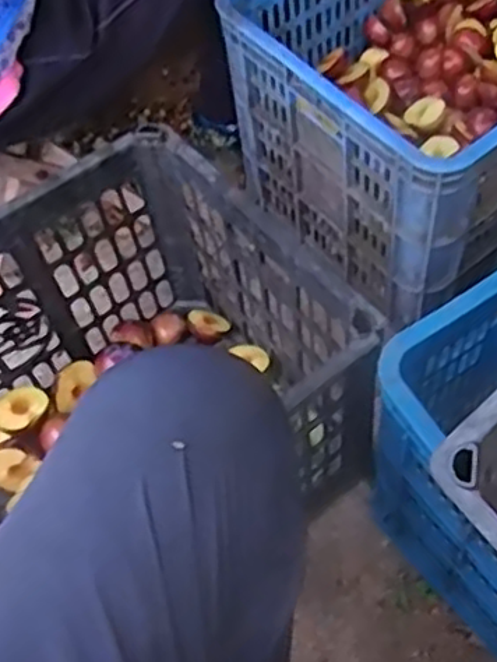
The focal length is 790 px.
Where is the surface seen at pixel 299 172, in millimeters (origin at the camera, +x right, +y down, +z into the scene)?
(64, -189, 970)

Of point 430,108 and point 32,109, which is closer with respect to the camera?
point 32,109

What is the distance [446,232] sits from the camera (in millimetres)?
821

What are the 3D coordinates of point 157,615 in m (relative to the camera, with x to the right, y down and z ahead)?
(-0.049, 0.153, 0.419)

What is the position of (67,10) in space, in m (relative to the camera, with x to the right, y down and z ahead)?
(-0.168, -0.300, 0.797)

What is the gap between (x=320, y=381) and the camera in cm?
70.7

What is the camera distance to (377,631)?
2.553 feet

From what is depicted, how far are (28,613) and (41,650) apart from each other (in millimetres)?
21

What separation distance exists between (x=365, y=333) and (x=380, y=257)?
27.8 cm

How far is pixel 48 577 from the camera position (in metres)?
0.428

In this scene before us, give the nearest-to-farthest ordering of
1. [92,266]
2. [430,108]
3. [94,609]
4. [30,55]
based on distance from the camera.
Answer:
[94,609] < [30,55] < [92,266] < [430,108]

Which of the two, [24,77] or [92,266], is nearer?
[24,77]

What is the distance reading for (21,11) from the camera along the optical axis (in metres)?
0.754

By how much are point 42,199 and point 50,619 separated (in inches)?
18.62

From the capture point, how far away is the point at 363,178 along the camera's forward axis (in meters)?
0.858

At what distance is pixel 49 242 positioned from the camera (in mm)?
824

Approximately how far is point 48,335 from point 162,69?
0.570 metres

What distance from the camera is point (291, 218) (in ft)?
3.434

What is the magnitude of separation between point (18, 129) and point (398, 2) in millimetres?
526

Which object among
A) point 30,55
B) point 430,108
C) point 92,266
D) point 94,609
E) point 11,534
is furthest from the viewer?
point 430,108

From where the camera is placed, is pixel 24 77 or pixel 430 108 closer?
pixel 24 77

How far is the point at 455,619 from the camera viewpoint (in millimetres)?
761

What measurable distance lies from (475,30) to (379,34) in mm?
130
